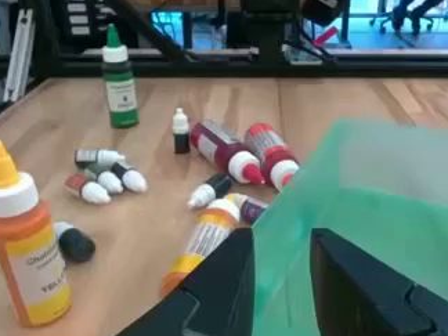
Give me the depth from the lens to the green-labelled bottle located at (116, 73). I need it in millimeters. 520 mm
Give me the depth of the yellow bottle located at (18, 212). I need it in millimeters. 242 mm
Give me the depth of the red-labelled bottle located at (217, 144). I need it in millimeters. 440 mm
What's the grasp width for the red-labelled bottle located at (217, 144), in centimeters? 3.2 cm
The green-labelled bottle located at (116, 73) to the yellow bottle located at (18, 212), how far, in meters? 0.312 m
